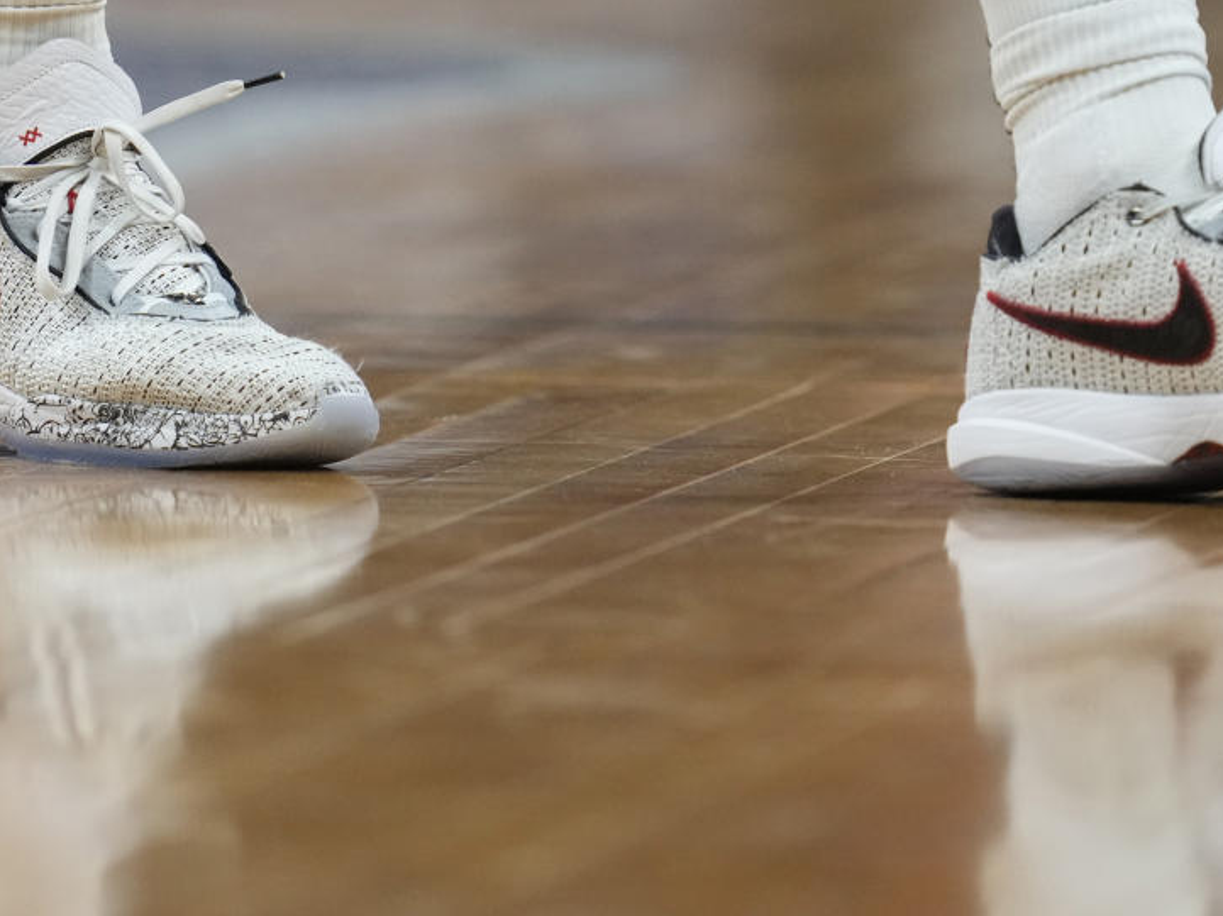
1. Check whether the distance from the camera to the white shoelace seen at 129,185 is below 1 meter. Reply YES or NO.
NO
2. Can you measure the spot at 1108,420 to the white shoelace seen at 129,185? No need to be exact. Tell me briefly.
Close to 0.5 meters.
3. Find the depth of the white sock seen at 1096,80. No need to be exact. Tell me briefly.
Somewhere near 2.2 meters.
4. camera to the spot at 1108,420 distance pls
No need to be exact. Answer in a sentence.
I'd estimate 2.2 meters.
